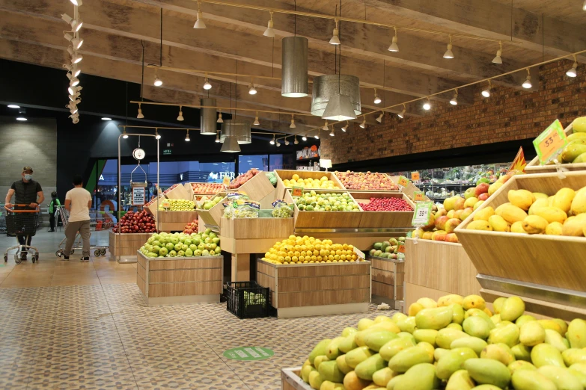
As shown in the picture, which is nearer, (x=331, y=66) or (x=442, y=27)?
(x=442, y=27)

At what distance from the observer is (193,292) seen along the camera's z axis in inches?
255

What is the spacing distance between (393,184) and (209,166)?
14220 mm

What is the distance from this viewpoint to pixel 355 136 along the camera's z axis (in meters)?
16.3

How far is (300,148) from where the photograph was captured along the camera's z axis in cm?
2003

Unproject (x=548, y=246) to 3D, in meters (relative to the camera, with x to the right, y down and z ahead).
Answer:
(1.01, 0.21, 2.14)

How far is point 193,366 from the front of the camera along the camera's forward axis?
159 inches

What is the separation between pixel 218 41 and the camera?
1003cm

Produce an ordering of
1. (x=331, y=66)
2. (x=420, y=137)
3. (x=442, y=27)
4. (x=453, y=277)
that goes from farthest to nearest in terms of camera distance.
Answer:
(x=420, y=137) → (x=331, y=66) → (x=442, y=27) → (x=453, y=277)

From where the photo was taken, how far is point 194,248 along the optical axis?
6699mm

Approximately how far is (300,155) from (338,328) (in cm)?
1473

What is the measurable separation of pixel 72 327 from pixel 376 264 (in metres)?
3.48

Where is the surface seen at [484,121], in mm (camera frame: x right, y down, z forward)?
(4084, -1572, 11477)

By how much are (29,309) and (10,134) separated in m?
14.8

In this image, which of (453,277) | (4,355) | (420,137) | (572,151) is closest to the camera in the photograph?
(572,151)

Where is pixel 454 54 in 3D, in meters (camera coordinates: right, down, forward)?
(3.00, -2.62, 9.98)

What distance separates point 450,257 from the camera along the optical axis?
3.22 m

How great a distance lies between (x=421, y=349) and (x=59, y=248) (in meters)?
10.6

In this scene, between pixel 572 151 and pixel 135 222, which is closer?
pixel 572 151

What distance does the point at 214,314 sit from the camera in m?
5.95

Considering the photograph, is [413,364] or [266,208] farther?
[266,208]

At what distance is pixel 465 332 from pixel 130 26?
879cm

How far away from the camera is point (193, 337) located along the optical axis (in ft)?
16.1
